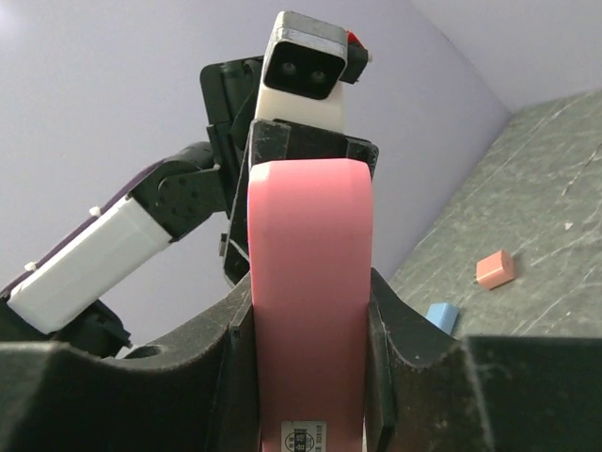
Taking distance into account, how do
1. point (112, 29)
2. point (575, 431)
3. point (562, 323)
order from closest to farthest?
point (575, 431)
point (562, 323)
point (112, 29)

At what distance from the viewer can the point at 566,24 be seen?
58.1cm

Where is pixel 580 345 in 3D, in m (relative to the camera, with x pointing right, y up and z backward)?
(0.023, -0.010, -0.032)

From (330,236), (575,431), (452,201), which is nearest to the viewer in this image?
(575,431)

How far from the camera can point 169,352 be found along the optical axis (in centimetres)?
7.4

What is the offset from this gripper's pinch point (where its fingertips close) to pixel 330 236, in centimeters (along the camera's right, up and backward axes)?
(0.0, 1.5, 4.8)

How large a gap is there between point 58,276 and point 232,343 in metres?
0.38

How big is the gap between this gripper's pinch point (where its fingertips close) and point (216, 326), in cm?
6.3

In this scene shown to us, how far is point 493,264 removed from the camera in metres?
0.53

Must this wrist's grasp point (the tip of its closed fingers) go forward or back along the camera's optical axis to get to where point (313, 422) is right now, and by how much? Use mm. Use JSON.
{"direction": "back", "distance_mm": 38}

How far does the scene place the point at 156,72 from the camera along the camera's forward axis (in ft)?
2.41

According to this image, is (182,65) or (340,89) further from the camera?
(182,65)

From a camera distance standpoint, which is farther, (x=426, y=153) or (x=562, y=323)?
(x=426, y=153)

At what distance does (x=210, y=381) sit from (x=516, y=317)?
499mm

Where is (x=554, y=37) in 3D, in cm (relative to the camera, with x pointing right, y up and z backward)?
(40.7, 30.3, -61.5)

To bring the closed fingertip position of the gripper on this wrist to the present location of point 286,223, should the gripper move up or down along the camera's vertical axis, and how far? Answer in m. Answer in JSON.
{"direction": "up", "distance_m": 0.019}

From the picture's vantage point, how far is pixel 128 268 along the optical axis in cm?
38.4

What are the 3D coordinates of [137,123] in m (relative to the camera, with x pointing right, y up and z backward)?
(-0.284, 0.179, -0.739)

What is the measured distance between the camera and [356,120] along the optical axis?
0.80 m

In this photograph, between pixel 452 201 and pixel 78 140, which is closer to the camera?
pixel 78 140

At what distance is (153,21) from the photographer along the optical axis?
726mm

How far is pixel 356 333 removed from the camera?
0.346ft

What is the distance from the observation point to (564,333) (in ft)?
1.33

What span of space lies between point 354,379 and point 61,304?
1.262ft

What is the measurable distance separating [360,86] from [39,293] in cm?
62.8

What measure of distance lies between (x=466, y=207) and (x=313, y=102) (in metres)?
0.58

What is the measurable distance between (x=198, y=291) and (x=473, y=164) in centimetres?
62.1
